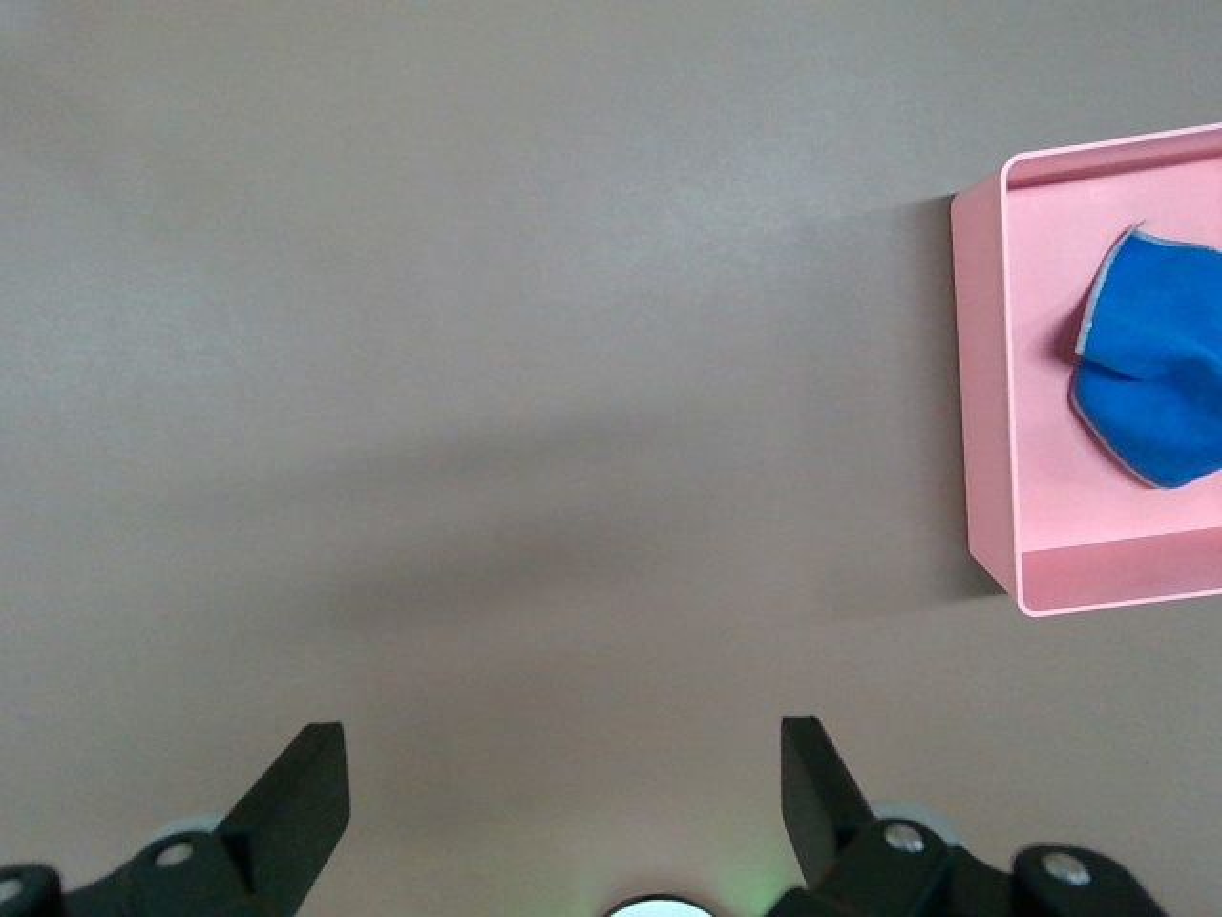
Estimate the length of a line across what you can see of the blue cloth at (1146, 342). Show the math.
Real size ~ 19.1 cm
Edges: (1146, 235), (1146, 480)
Size in pixels = 480 - 235 = 245 px
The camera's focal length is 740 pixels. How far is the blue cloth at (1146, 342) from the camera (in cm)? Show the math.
Distance from the camera = focal length * real size / size in pixels = 740 * 19.1 / 245 = 57.7 cm
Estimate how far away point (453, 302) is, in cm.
59.9
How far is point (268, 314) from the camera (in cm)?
60.5
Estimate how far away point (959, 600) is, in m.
0.64
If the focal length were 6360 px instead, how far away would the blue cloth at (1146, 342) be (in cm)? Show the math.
Distance from the camera = focal length * real size / size in pixels = 6360 * 19.1 / 245 = 495.8 cm
